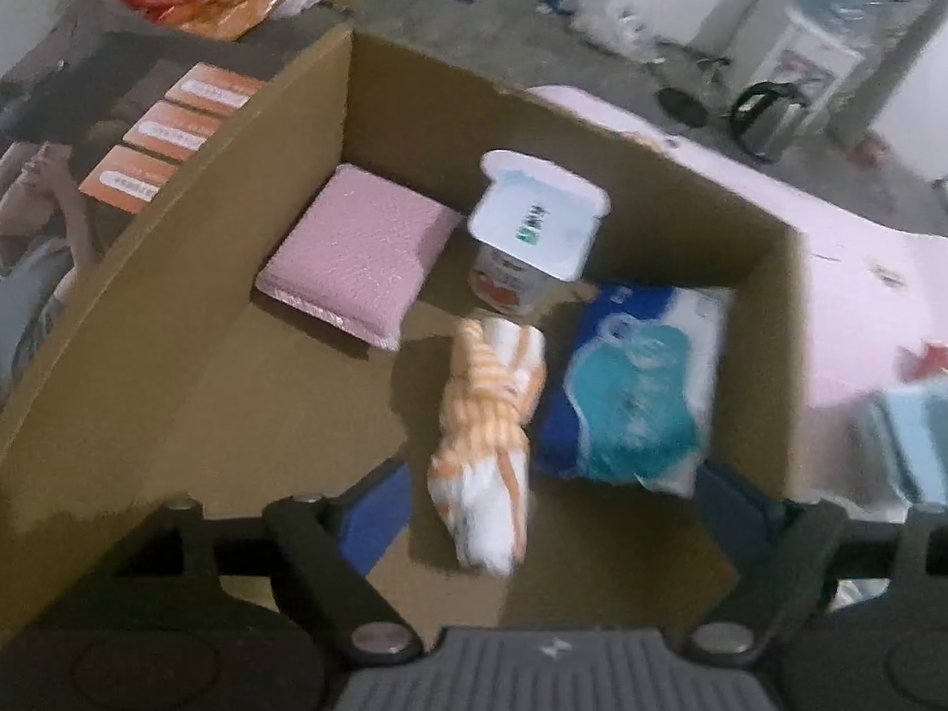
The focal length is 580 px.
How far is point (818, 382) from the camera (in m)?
0.425
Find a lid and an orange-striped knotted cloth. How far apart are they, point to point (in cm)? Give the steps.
Lid: at (537, 232), depth ≈ 31.1 cm
Orange-striped knotted cloth: at (490, 426), depth ≈ 27.0 cm
Difference across the image ≈ 10.0 cm
Depth difference = 31.1 - 27.0 = 4.1 cm
Straight-line distance = √(difference across the image² + depth difference²) = √(10.0² + 4.1²) = 10.8 cm
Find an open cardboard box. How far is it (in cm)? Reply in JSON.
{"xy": [122, 302], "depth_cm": 17.6}
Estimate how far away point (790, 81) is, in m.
1.403
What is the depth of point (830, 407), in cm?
41.6
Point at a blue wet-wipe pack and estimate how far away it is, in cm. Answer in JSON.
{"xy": [638, 387], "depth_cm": 28.9}
